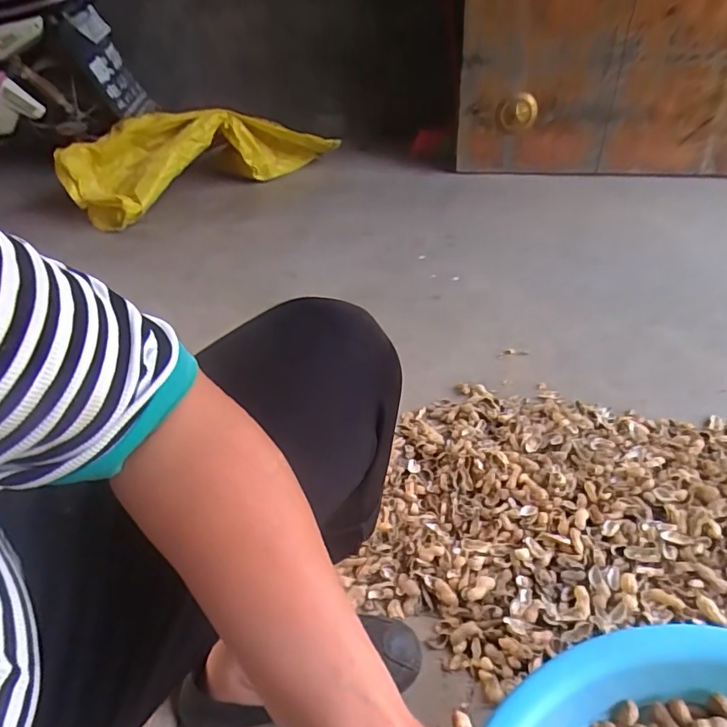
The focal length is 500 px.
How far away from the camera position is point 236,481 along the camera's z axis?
0.25m

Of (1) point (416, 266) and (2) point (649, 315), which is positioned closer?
(2) point (649, 315)

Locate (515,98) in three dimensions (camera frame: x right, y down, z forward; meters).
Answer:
(0.391, -0.680, 1.289)

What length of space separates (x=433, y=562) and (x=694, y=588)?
290 mm

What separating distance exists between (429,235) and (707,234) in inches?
25.70

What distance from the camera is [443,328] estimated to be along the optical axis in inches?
40.64

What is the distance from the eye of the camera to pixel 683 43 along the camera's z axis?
1.10 m

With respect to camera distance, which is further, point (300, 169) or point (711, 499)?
point (300, 169)

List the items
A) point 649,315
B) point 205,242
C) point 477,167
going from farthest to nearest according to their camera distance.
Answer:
point 477,167, point 205,242, point 649,315

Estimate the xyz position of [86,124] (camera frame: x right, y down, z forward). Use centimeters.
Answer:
(-98.5, -85.3, 178.7)

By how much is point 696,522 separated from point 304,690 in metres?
0.60

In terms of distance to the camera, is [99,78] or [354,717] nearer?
[354,717]

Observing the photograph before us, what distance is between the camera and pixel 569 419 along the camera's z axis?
77.0cm

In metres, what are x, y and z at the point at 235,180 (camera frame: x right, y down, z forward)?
(-0.455, -0.651, 1.789)

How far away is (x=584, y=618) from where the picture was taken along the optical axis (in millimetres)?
556

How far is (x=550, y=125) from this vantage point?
4.610 feet

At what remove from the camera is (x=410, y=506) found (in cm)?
70.5

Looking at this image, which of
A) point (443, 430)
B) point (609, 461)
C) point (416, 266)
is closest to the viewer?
point (609, 461)

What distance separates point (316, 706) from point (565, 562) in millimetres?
495

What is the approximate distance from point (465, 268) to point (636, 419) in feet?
1.84

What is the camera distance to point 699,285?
1.02 metres

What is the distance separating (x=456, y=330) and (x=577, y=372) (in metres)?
0.25

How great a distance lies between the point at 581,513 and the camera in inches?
25.02
